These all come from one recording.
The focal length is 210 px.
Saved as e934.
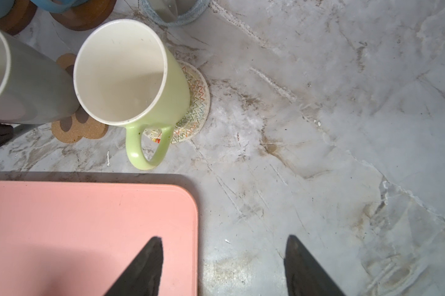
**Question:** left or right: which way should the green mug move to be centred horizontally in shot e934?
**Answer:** right

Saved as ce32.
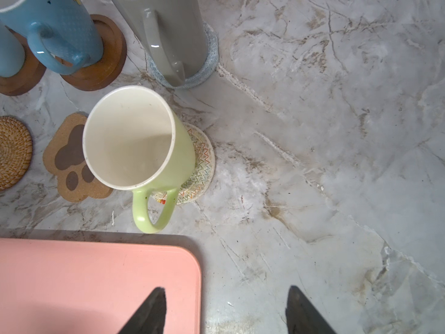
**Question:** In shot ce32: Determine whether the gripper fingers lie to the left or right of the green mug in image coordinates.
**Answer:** right

